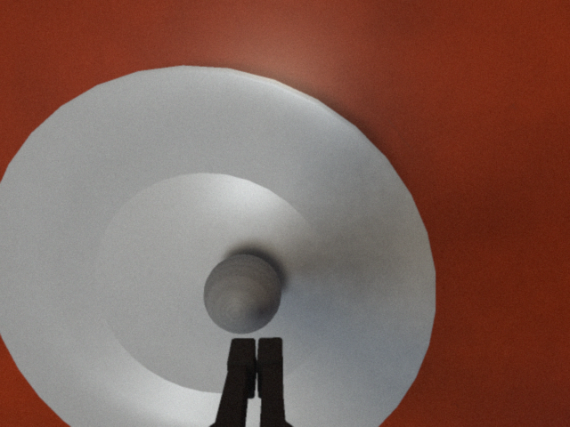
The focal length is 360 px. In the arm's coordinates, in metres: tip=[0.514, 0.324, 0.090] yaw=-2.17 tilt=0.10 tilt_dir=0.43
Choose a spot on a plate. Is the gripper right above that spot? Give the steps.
Plate: at (187, 204)
Going straight down, the gripper lands at: (267, 311)
Gap right in the picture ≈ -0.050 m
Gap up in the picture ≈ 0.048 m
Picture right, in the arm's axes = (cos(yaw), sin(yaw)) = (cos(-2.17), sin(-2.17)) = (-0.564, -0.826)
Picture up, in the arm's axes = (-sin(yaw), cos(yaw)) = (0.826, -0.564)
Move = gap right × picture right + gap up × picture up = -0.050 × (-0.564, -0.826) + 0.048 × (0.826, -0.564) = (0.068, 0.014) m
New position = tip + move = (0.514, 0.324) + (0.068, 0.014) = (0.582, 0.338) m
Distance to move = √(0.068² + 0.014²) = 0.069 m
Lined up (within 0.02 m)? 0.069 ≥ 0.02, so no
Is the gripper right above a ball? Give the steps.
Ball: at (242, 294)
Going straight down, the gripper lands at: (267, 311)
Gap right in the picture ≈ -0.012 m
Gap up in the picture ≈ 0.012 m
Picture right, in the arm's axes = (cos(yaw), sin(yaw)) = (cos(-2.17), sin(-2.17)) = (-0.564, -0.826)
Picture up, in the arm's axes = (-sin(yaw), cos(yaw)) = (0.826, -0.564)
Move = gap right × picture right + gap up × picture up = -0.012 × (-0.564, -0.826) + 0.012 × (0.826, -0.564) = (0.017, 0.003) m
New position = tip + move = (0.514, 0.324) + (0.017, 0.003) = (0.531, 0.327) m
Distance to move = √(0.017² + 0.003²) = 0.017 m
Lined up (within 0.02 m)? 0.017 < 0.02, so yes
